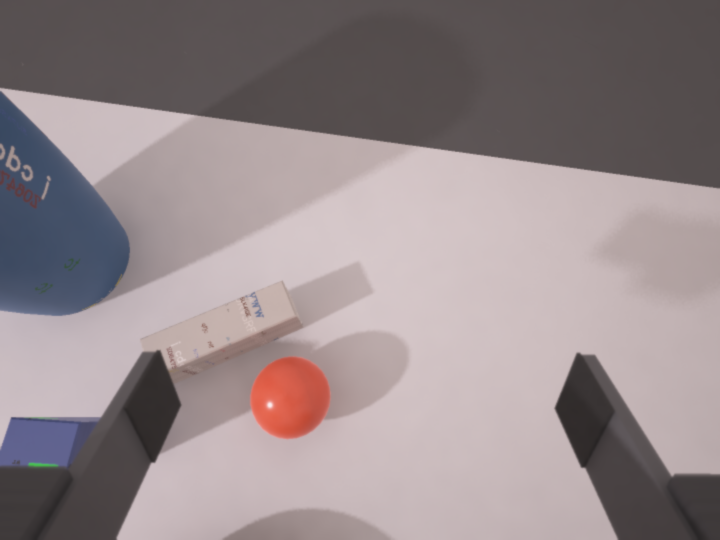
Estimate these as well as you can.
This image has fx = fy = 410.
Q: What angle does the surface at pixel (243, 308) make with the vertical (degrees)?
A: 90
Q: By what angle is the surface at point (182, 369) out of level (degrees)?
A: 88
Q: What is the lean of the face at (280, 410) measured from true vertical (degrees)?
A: 68
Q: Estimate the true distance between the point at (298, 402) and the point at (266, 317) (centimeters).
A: 5
